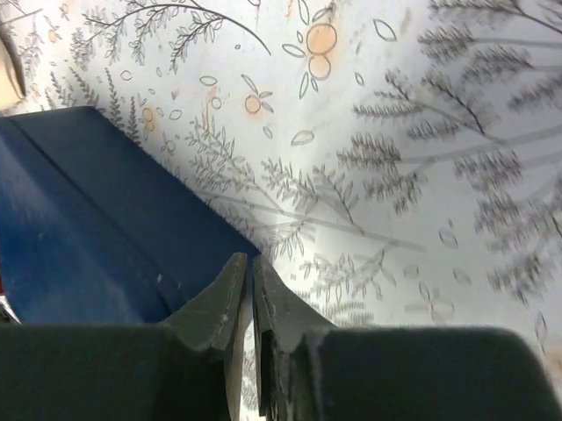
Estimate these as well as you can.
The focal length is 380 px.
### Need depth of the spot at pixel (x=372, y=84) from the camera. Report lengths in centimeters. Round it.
14

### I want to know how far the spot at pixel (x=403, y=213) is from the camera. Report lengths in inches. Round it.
6

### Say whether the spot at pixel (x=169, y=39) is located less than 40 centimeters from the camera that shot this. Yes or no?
Yes

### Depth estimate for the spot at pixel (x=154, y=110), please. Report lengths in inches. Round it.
8

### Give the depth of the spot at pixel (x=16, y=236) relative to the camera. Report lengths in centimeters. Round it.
22

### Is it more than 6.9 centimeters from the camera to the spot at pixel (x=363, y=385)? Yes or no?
No

